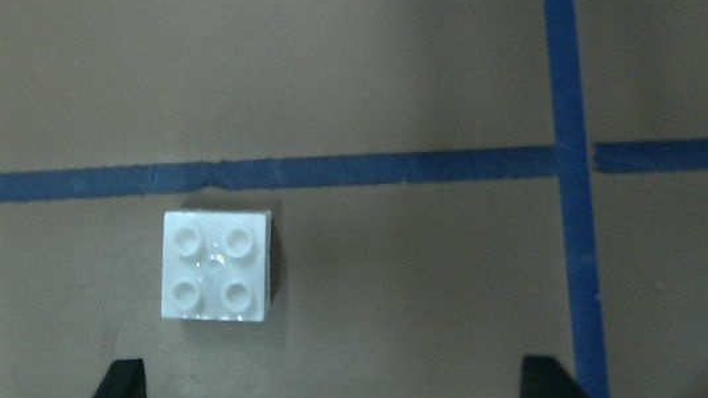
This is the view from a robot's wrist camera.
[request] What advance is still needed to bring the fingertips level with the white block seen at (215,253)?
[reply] I'd say 3.6 centimetres.
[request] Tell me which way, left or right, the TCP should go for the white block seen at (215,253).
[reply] Left!
